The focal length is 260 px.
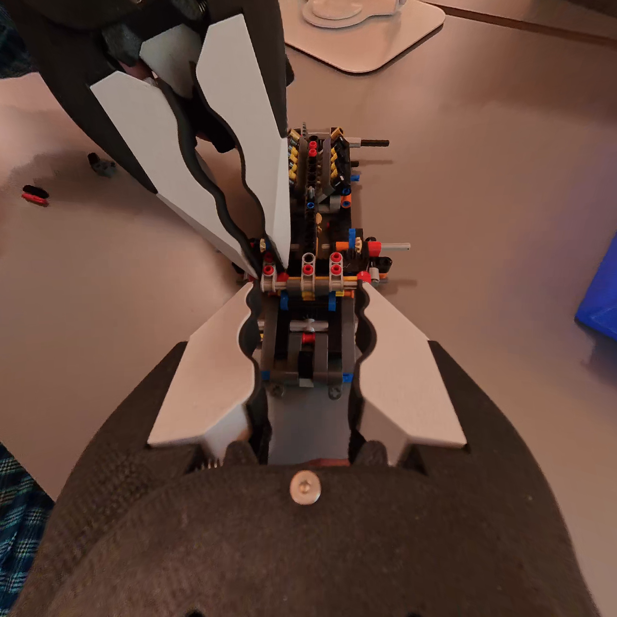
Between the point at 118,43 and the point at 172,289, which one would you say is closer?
the point at 118,43

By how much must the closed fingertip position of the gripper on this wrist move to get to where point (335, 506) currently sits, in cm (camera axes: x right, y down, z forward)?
(0.4, 5.1, -10.6)

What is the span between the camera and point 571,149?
0.219 metres

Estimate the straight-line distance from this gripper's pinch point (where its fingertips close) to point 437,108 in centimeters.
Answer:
23.7

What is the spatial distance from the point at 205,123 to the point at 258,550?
0.546 ft

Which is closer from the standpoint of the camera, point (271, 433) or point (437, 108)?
point (271, 433)

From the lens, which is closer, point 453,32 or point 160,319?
point 160,319

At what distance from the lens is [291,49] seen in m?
0.305

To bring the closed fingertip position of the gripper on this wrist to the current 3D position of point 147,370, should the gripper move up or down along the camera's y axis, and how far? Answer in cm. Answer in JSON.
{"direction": "down", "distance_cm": 5.5}

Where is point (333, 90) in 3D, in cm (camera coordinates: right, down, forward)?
(2.6, -22.7, 27.0)

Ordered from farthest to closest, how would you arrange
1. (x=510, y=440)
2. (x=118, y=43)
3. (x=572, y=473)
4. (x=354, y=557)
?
(x=572, y=473) → (x=118, y=43) → (x=510, y=440) → (x=354, y=557)

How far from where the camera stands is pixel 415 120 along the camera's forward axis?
9.63 inches

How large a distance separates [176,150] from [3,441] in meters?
0.196

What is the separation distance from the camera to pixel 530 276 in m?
0.176

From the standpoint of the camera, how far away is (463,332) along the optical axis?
0.164 metres

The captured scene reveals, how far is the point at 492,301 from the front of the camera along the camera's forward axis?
0.170 meters

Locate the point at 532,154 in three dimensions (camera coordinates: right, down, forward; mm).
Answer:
(190, -131, 220)

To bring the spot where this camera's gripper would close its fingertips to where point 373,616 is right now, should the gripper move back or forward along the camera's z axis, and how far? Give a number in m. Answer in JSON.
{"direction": "back", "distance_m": 0.116}

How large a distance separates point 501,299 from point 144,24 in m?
0.227

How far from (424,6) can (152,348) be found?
489mm

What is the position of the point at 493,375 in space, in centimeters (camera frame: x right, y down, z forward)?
(10.9, 3.9, 15.3)

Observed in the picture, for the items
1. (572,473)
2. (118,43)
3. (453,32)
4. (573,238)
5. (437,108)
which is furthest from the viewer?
(453,32)

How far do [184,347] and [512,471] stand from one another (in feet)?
0.309

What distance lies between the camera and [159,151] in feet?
0.366

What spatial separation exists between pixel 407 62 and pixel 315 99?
0.377 feet

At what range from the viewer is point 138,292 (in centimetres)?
18.8

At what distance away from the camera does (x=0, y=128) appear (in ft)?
0.894
